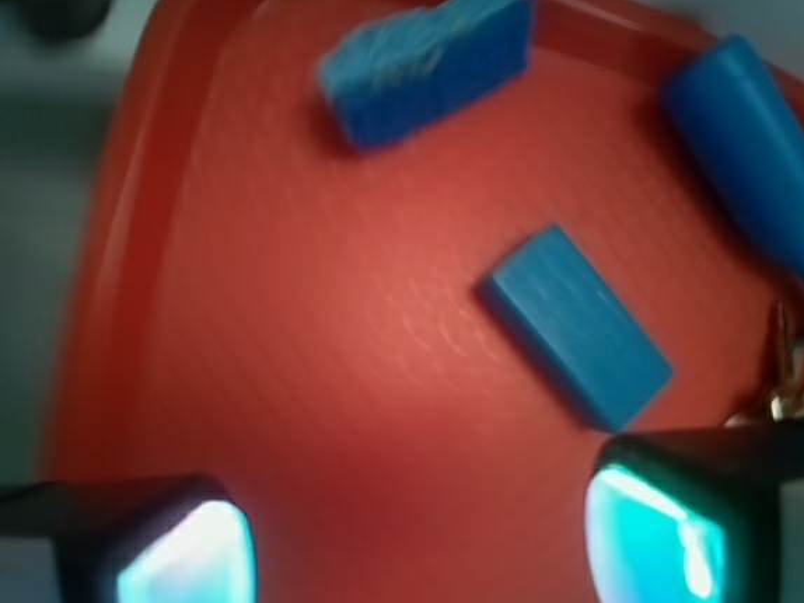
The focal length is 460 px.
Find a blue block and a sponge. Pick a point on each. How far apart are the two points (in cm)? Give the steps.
Blue block: pixel (577, 324), depth ≈ 13.9 cm
Sponge: pixel (426, 66), depth ≈ 13.0 cm
Offset across the image ≈ 8.7 cm
Depth offset = 13.9 − 13.0 = 0.9 cm
Straight-line distance = √(offset across the image² + depth offset²) = √(8.7² + 0.9²) = 8.7 cm
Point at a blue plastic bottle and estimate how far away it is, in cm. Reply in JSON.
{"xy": [764, 152], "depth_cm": 14.6}
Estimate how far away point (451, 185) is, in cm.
15.3
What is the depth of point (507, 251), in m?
0.15
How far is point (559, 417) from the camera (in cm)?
15.4
